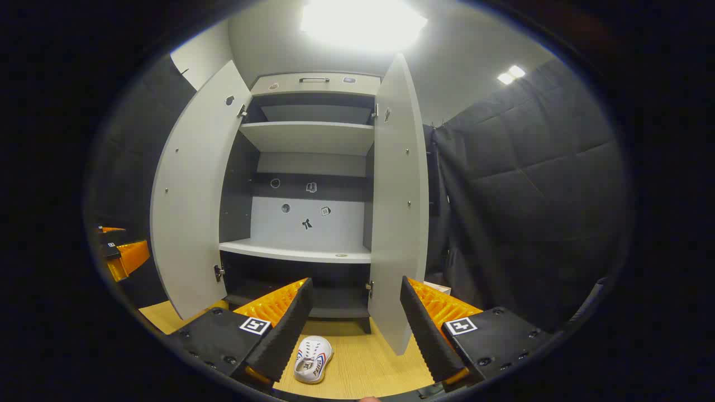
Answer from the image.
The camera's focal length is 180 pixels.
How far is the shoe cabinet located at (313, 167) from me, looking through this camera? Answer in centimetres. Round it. 74cm
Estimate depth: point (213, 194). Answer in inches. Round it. 15in
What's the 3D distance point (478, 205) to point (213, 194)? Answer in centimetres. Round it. 118cm
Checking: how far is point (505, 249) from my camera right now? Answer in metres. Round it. 0.62m
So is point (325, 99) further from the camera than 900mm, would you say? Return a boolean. False
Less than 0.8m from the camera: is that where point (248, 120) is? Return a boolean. True
